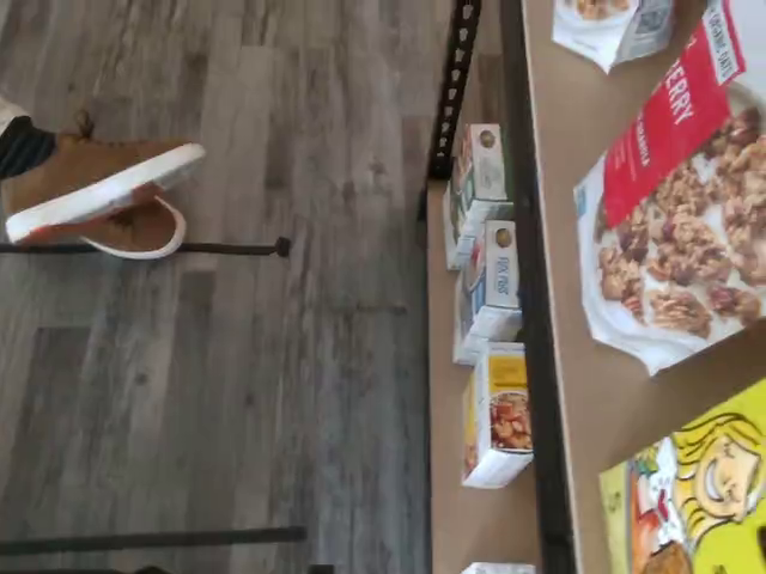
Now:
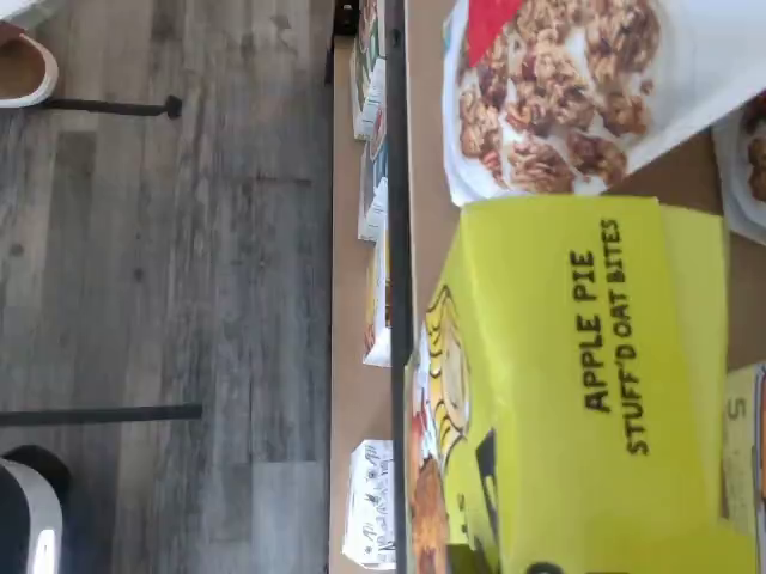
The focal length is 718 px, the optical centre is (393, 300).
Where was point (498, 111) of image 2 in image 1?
[640, 264]
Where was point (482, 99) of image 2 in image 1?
[624, 255]
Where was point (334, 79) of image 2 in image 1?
[428, 217]
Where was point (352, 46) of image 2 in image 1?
[445, 188]
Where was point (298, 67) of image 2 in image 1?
[393, 208]
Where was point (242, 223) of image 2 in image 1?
[343, 350]
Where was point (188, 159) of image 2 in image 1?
[295, 292]
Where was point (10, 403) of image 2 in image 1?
[130, 524]
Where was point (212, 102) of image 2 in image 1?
[317, 241]
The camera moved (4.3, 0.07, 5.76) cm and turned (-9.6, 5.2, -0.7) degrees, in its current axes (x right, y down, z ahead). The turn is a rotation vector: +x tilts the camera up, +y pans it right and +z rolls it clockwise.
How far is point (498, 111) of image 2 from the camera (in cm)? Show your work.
Same point in image 1: (640, 264)
Lens distortion: small
Corrected for the turn = (640, 264) rotated by (9.6, -5.2, 0.7) degrees = (575, 146)
Shift in x = 575 - 498 = 77 px
Pixels from centre = 575 - 393 = 182 px
Depth = (focal length * move right - pixels from centre * move ahead) / shift = (718 * 4.3 - 182 * 5.76) / 77 = (3087.4 - 1048.32) / 77 = 2039.08 / 77 = 26.5 cm
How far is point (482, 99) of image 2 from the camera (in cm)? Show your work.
Same point in image 1: (624, 255)
Lens distortion: small
Corrected for the turn = (624, 255) rotated by (9.6, -5.2, 0.7) degrees = (560, 137)
Shift in x = 560 - 482 = 78 px
Pixels from centre = 560 - 393 = 167 px
Depth = (focal length * move right - pixels from centre * move ahead) / shift = (718 * 4.3 - 167 * 5.76) / 78 = (3087.4 - 961.92) / 78 = 2125.48 / 78 = 27.2 cm
